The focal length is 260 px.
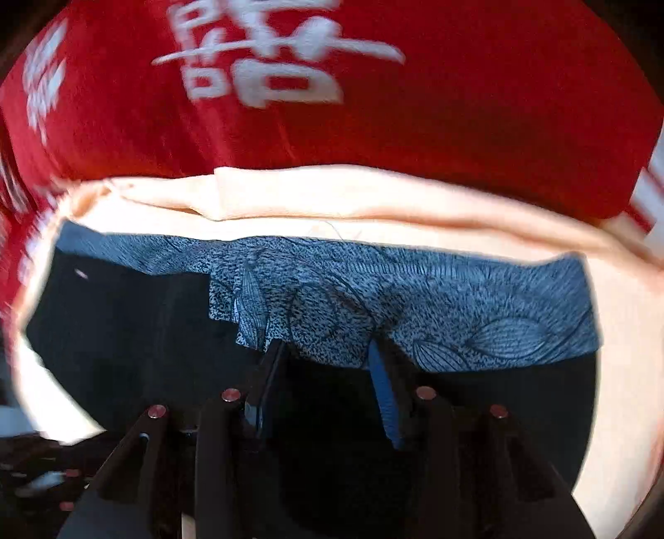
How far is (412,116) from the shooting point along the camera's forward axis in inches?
4.74

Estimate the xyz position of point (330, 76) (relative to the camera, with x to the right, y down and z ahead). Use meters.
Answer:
(0.002, -0.115, 0.109)

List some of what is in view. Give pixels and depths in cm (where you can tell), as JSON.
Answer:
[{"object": "pants", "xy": [145, 331], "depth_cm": 17.0}, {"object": "waistband", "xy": [456, 299]}]

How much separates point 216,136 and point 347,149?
11.3 cm

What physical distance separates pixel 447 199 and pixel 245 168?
171 mm

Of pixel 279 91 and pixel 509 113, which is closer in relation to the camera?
pixel 509 113

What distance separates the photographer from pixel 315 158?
180 mm

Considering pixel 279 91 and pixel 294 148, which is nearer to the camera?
pixel 279 91

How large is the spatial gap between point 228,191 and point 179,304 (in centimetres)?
11.1

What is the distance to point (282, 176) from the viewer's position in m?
0.196

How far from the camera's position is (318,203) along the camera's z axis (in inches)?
7.33

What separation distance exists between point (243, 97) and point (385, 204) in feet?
0.418

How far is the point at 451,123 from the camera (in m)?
0.114

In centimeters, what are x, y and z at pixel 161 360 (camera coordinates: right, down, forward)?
(-12.6, 6.0, 15.8)

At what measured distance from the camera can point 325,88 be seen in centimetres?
11.8

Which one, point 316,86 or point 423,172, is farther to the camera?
point 423,172

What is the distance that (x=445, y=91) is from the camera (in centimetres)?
9.7

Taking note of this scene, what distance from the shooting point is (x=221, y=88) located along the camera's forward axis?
0.427 feet
